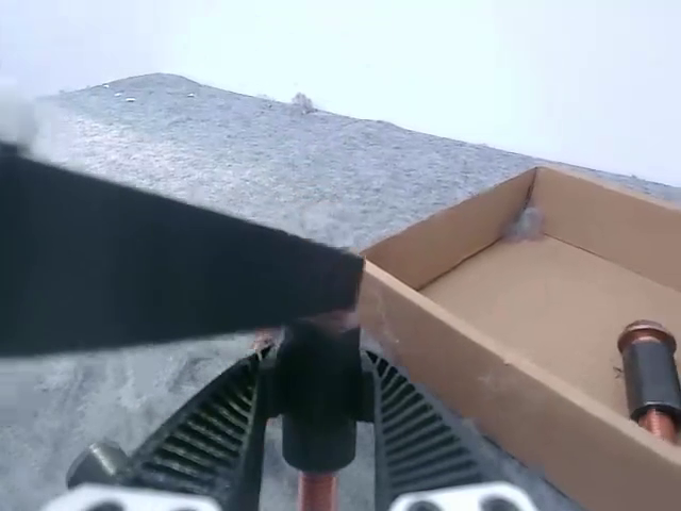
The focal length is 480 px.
Is the point at x=146, y=141 nearer the camera than the black sleeve at x=316, y=410, or is it the reverse?
Answer: the black sleeve at x=316, y=410
Let me know the depth of the point at x=461, y=167.
Answer: 40.5 centimetres
Estimate the distance from the camera to the point at x=578, y=377.
Answer: 21.0 centimetres
